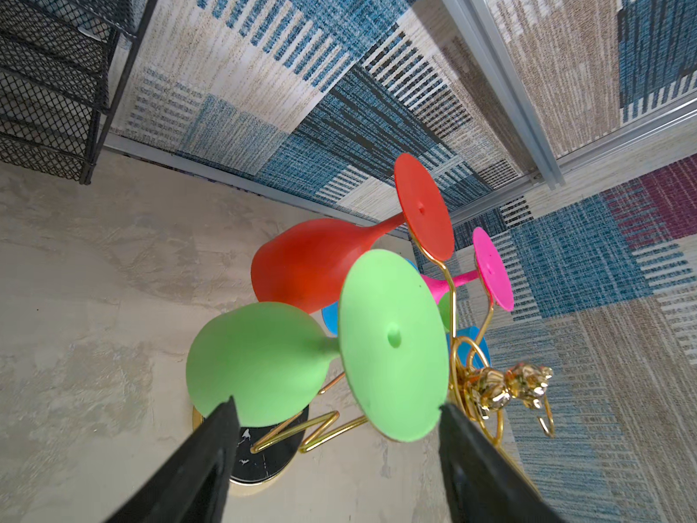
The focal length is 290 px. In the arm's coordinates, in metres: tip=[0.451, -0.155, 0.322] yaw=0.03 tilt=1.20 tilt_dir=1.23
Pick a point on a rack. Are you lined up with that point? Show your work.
Rack: pixel (21, 49)
Going straight down, the gripper lands at: (110, 450)
Error right in the image ~ -0.187 m
Error up in the image ~ 0.275 m
Image right, in the arm's axes = (cos(yaw), sin(yaw)) = (cos(0.03), sin(0.03)) = (1.000, 0.030)
Image up, in the arm's axes = (-sin(yaw), cos(yaw)) = (-0.030, 1.000)
Move = error right * image right + error up * image up = -0.187 * (1.000, 0.030) + 0.275 * (-0.030, 1.000) = (-0.195, 0.269) m
New position = tip + move = (0.451, -0.155) + (-0.195, 0.269) = (0.256, 0.114) m
Length of the move = sqrt((-0.195)**2 + 0.269**2) = 0.332 m
Lined up (within 0.02 m)? 0.332 >= 0.02, so no
